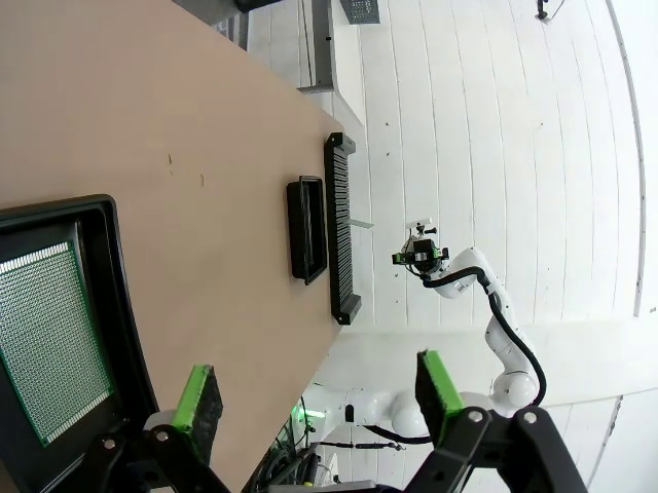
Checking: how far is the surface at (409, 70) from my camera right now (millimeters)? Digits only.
1904
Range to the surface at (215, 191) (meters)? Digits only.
0.399
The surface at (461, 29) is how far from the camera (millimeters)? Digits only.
1789
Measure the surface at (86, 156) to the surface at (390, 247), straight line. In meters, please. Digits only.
1.940
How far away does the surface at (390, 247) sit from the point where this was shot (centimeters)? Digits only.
208.7
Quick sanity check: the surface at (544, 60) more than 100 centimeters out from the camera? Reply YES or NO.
YES
